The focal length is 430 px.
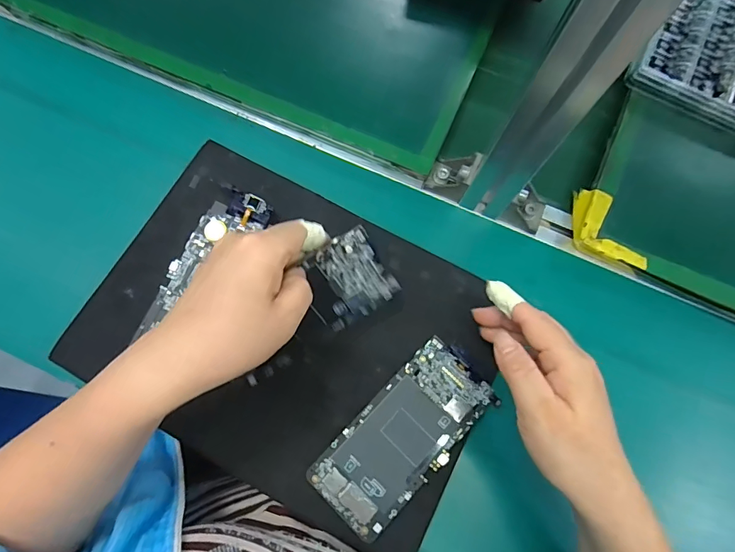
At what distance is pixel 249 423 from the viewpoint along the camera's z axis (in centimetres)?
35.4

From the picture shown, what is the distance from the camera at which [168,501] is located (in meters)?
0.314

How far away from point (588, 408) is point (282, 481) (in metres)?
0.232

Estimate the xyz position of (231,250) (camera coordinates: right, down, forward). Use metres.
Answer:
(-0.081, -0.015, 0.254)

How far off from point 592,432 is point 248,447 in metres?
0.249

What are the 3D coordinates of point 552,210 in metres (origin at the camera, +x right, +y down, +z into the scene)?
(0.181, -0.064, 0.437)

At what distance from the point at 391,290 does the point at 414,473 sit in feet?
0.484

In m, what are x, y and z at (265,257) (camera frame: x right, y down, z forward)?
(-0.061, -0.011, 0.256)

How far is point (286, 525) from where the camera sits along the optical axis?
34.6cm

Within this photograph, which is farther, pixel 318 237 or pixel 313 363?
pixel 313 363

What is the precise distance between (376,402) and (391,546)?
106mm

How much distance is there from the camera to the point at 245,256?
9.90 inches

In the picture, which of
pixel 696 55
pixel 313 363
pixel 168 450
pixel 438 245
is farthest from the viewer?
pixel 438 245

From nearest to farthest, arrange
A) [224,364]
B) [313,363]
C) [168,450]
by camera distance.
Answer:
1. [224,364]
2. [313,363]
3. [168,450]

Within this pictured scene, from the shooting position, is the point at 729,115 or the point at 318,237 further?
the point at 729,115

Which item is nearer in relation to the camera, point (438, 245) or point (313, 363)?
point (313, 363)

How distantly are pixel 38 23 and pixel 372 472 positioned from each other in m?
0.562

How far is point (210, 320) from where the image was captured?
0.776ft

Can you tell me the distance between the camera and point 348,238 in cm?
31.3

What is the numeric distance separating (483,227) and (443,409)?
480 millimetres

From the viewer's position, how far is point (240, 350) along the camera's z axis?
24.9 cm

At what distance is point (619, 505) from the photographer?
253 millimetres

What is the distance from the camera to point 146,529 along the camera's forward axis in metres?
0.274
